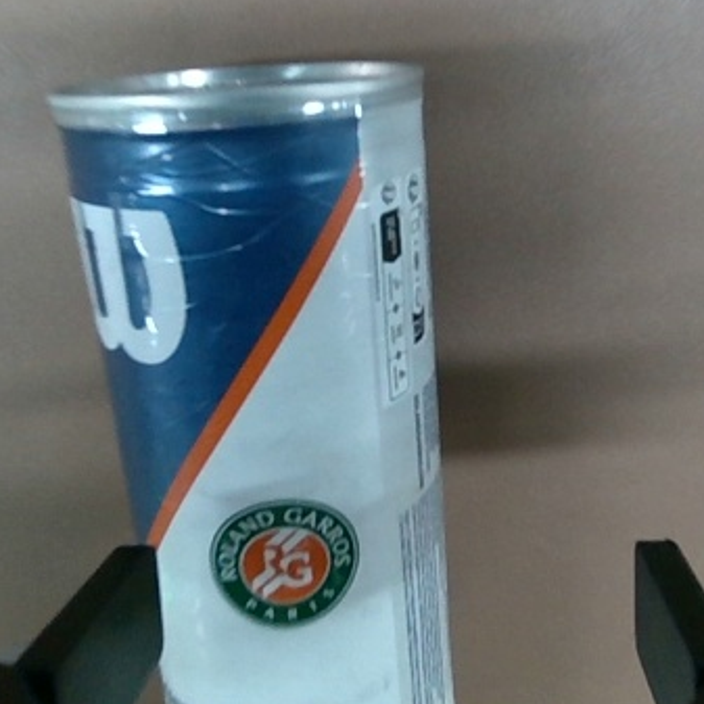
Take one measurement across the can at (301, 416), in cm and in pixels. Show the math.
Real size ≈ 6.9 cm
Opposite edges: (117, 428), (438, 408)
Size in the image = √((438 − 117)² + (428 − 408)²) = 322 px
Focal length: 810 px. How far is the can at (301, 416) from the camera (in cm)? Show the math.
Depth = focal length × real size ÷ size in the image = 810 × 6.9 ÷ 322 = 17.4 cm
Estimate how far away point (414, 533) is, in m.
0.182
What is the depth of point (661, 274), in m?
0.221
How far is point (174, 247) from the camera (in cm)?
14.6
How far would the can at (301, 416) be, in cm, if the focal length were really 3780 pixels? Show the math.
Depth = focal length × real size ÷ size in the image = 3780 × 6.9 ÷ 322 = 81.0 cm
